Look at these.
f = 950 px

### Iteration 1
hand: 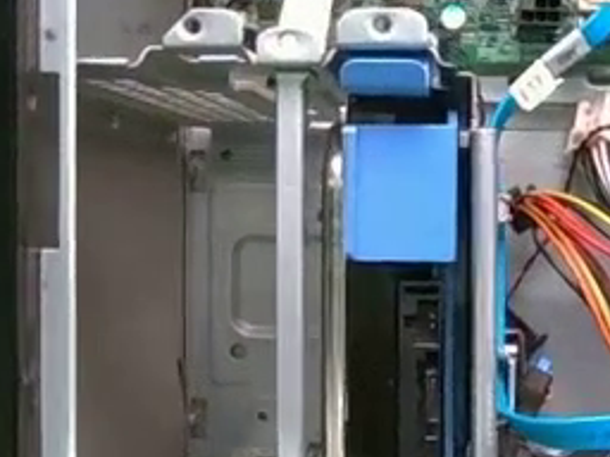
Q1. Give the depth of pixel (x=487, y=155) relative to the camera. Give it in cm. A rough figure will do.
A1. 19 centimetres


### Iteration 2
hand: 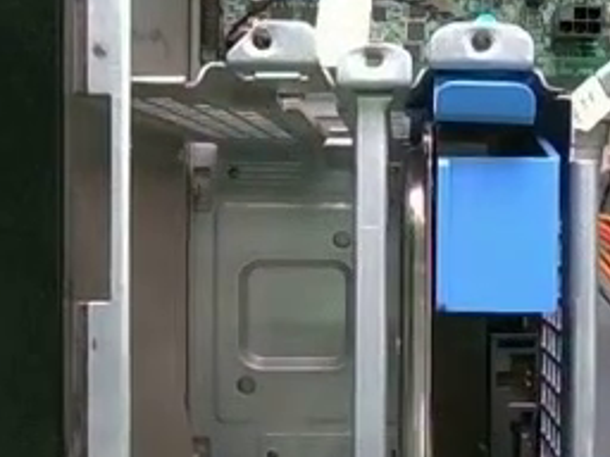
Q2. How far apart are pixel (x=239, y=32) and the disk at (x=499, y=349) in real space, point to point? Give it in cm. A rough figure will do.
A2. 17 centimetres

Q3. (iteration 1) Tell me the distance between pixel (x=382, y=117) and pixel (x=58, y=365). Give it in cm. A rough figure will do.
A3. 8 centimetres


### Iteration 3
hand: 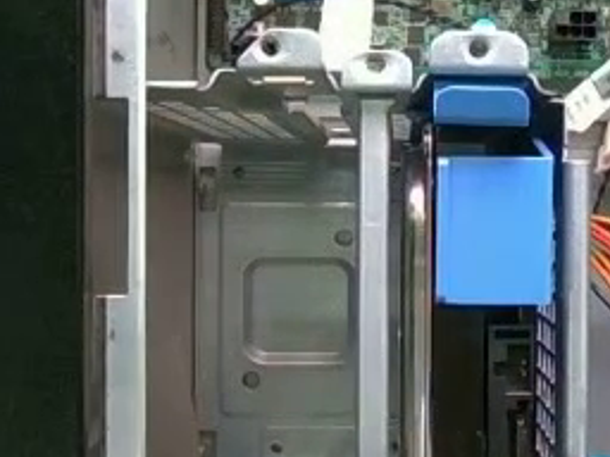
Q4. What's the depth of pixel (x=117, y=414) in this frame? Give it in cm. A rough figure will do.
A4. 16 centimetres

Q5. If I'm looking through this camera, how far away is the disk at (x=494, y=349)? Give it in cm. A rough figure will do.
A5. 17 centimetres

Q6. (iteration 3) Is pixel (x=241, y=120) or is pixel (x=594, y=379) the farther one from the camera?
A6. pixel (x=594, y=379)

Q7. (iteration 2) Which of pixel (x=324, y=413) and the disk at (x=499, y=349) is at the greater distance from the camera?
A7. pixel (x=324, y=413)

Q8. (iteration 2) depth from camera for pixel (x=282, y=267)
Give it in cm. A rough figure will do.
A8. 32 centimetres

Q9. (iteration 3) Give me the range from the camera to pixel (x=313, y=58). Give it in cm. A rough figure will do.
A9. 16 centimetres

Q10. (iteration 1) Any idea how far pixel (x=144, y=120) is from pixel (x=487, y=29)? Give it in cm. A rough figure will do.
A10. 12 centimetres

